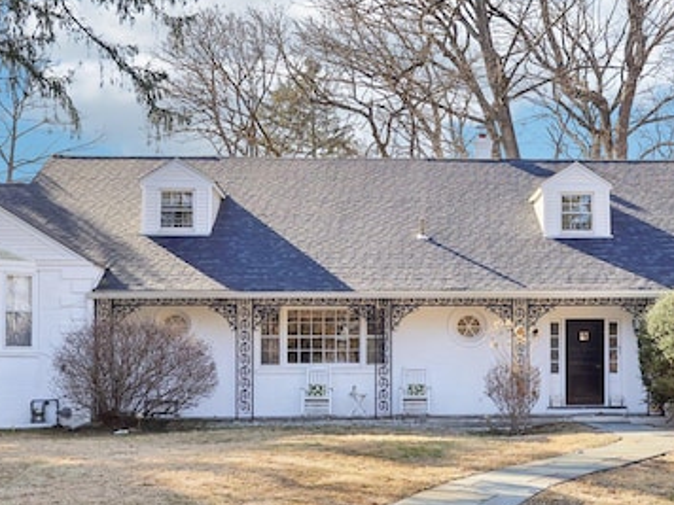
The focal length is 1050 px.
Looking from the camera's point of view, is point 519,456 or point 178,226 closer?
point 519,456

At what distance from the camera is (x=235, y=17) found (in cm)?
3059

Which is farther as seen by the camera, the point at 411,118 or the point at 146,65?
the point at 411,118

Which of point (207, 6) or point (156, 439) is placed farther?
point (207, 6)

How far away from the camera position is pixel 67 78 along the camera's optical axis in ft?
35.2

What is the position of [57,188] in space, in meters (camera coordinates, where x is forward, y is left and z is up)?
(21.37, 5.54, 1.29)

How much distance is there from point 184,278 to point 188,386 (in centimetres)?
223

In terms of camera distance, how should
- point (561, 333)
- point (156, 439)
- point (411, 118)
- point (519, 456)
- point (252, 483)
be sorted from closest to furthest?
point (252, 483) → point (519, 456) → point (156, 439) → point (561, 333) → point (411, 118)

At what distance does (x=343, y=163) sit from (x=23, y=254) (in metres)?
7.19

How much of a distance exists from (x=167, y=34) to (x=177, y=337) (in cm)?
678

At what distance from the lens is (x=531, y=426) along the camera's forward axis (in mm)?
16333

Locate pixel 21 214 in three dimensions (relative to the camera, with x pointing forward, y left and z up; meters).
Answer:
(19.37, 5.65, 0.69)

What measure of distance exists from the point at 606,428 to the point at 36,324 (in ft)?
31.2

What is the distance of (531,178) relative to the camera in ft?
70.8

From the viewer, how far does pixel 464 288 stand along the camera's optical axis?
59.4 ft

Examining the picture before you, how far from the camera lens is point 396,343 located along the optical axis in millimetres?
18481

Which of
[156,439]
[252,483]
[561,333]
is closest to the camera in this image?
[252,483]

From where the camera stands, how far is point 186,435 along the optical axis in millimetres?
15642

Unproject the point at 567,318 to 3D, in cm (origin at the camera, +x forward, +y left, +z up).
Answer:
(1872, -417, -120)

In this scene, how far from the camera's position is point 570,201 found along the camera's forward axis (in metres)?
20.0

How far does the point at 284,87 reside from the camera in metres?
30.3

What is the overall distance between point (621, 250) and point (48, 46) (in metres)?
11.9

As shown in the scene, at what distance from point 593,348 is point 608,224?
8.30 feet
